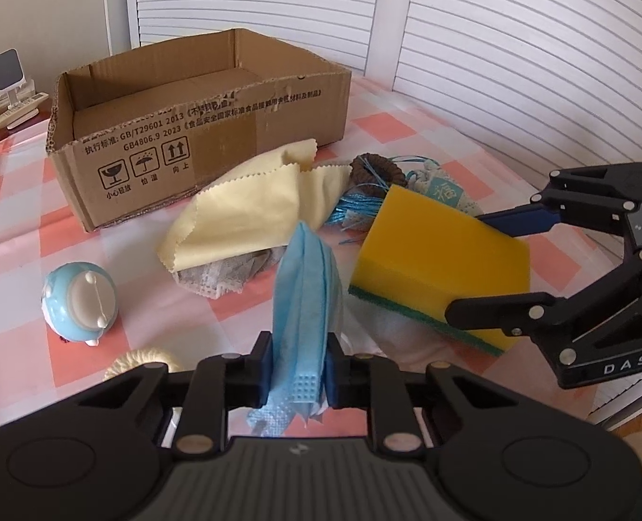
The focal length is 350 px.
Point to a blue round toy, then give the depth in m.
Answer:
(80, 303), 0.149 m

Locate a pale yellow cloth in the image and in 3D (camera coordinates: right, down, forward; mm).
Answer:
(245,208), at (-47, -33, 219)

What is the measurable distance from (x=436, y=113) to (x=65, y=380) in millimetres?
549

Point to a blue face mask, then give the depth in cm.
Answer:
(305, 298), 14.4 cm

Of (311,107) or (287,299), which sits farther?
(311,107)

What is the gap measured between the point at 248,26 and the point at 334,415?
2.322ft

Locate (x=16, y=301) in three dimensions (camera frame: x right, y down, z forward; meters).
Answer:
(-0.211, 0.030, 0.178)

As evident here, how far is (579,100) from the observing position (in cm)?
34.4

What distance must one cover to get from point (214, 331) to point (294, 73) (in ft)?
0.950

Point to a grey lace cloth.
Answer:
(226,270)

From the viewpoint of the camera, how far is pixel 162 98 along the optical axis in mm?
364

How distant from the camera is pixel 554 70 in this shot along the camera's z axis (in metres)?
0.342

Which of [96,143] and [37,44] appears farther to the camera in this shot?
[37,44]

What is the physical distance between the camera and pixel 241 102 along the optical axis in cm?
23.4

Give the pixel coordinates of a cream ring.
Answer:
[136, 359]

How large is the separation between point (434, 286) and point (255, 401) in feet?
0.334

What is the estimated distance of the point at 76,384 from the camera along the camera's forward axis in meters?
0.155

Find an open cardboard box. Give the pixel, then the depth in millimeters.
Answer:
(198, 127), 227 millimeters

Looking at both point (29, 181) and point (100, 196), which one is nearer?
point (100, 196)

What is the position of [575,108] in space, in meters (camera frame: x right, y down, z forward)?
(0.350, -0.202, 0.354)

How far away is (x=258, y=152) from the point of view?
0.909ft

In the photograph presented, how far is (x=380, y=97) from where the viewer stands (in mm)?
430

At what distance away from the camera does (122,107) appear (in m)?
0.347
